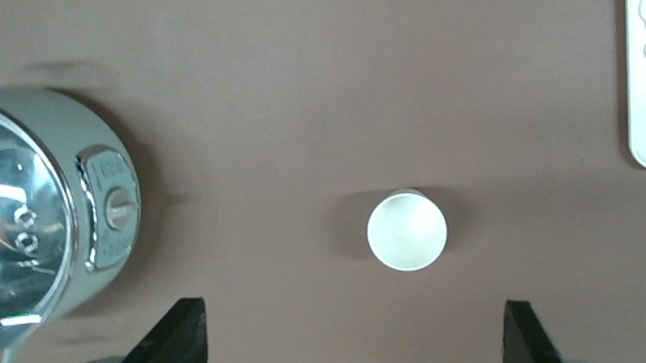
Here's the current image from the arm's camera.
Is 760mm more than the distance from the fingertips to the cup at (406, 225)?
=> yes
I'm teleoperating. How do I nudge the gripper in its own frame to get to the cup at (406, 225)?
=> right 31mm, then down 64mm, then forward 366mm
